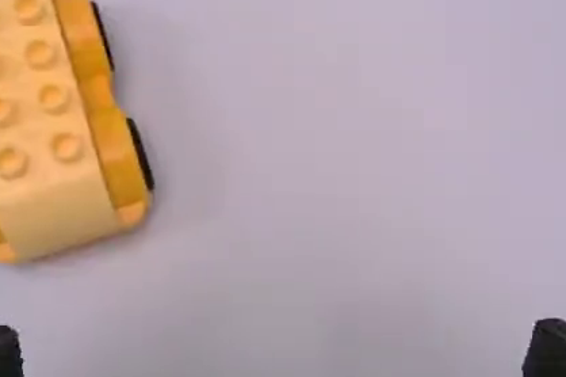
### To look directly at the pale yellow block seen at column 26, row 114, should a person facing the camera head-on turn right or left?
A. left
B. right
B

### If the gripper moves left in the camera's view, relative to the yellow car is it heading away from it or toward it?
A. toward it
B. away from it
A

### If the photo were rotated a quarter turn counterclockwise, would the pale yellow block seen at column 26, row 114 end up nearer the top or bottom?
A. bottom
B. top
A

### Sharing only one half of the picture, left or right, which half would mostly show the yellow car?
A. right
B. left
B

